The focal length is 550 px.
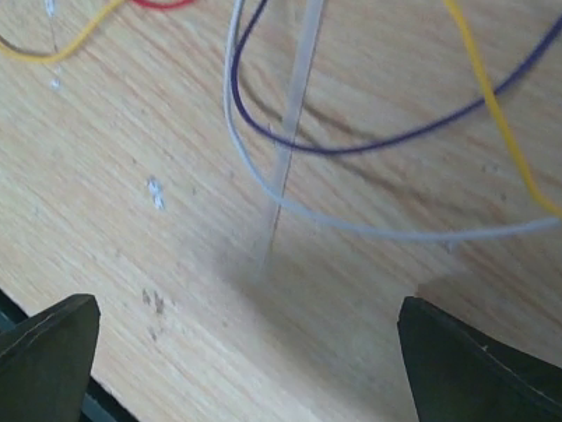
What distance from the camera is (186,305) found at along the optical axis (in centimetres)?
18.9

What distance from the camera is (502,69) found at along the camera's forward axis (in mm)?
145

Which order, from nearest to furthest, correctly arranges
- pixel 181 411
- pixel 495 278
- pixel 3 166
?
1. pixel 495 278
2. pixel 181 411
3. pixel 3 166

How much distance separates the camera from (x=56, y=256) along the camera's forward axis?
21.5 centimetres

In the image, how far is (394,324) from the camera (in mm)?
159

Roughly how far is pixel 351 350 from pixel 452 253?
0.137ft

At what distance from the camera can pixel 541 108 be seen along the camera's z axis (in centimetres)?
14.1

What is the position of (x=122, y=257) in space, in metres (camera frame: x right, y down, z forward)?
(-0.059, 0.017, 0.201)

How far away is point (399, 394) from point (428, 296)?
3.1 centimetres

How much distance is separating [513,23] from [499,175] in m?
0.039

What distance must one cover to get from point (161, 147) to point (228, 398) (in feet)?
0.294

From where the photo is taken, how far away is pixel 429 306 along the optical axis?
0.133m

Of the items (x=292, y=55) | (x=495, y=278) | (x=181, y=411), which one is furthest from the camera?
(x=181, y=411)

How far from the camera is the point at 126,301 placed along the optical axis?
7.90 inches

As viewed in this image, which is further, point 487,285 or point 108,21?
point 108,21

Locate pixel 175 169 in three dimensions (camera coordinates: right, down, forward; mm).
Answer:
(-36, -14, 189)

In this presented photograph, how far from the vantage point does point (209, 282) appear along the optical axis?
18.5cm

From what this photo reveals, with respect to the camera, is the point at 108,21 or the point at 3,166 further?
the point at 3,166

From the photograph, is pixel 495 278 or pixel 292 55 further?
pixel 292 55

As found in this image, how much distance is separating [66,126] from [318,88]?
4.07 inches

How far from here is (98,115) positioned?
0.203 meters

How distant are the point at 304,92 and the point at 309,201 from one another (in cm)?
3.3

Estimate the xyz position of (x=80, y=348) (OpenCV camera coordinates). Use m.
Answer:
(-0.049, 0.034, 0.132)
